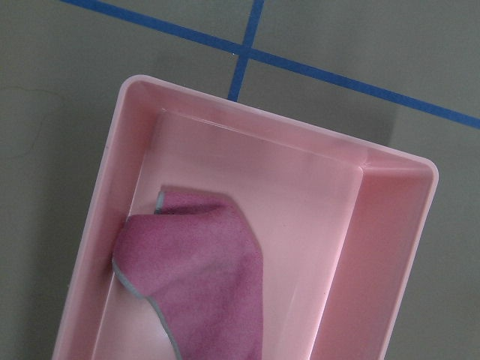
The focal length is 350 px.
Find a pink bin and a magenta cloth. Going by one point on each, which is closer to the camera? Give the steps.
Pink bin: pixel (334, 204), depth: about 36.1 cm
Magenta cloth: pixel (190, 258), depth: about 32.6 cm
Comparison: 32.6 < 36.1
Closer to the camera: magenta cloth
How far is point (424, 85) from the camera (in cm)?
36.5
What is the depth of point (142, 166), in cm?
34.0
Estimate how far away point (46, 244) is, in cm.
34.0
